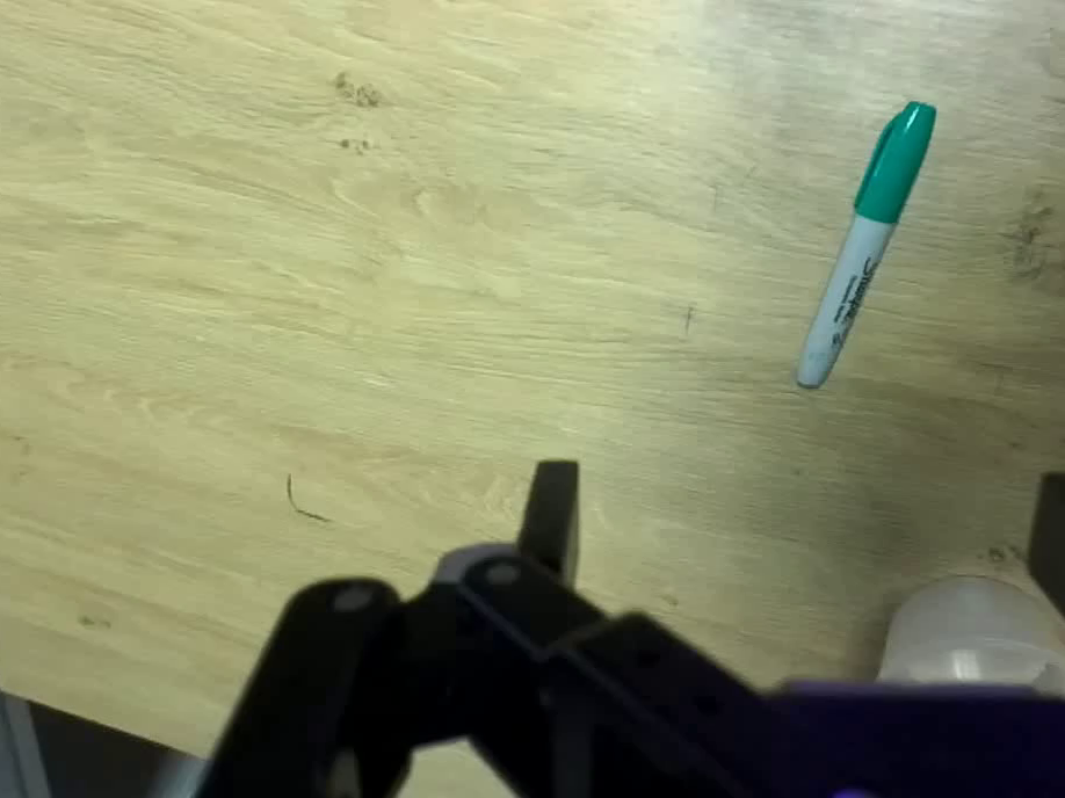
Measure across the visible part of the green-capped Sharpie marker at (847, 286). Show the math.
Physical size: about 14.1 cm
Edges: (809, 387), (918, 102)
Size in the image = sqrt((918 - 809)^2 + (387 - 102)^2) = 305 px
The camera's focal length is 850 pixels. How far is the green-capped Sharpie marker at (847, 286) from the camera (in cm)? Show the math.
Depth = focal length * physical size / size in the image = 850 * 14.1 / 305 = 39.3 cm
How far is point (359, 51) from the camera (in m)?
0.421
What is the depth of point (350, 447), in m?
0.524
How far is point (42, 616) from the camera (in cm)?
66.2
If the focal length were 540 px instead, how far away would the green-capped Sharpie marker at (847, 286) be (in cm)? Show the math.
Depth = focal length * physical size / size in the image = 540 * 14.1 / 305 = 25.0 cm
